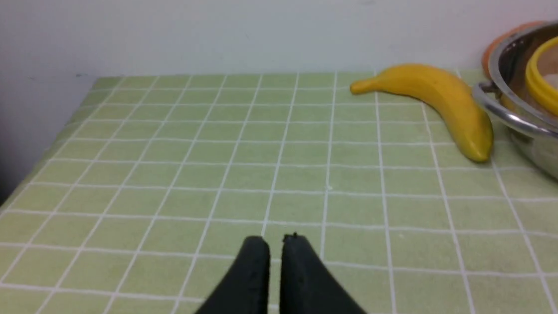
viewer distance to the point at [216, 150]: 45 centimeters
Euclidean the point at [216, 150]–the point at [371, 272]: 20 centimeters
the point at [491, 169] camera range: 40 centimeters
the point at [42, 34] depth: 57 centimeters
the point at [371, 272] depth from viewpoint: 32 centimeters
the point at [42, 34] to the point at [335, 274] dist: 49 centimeters
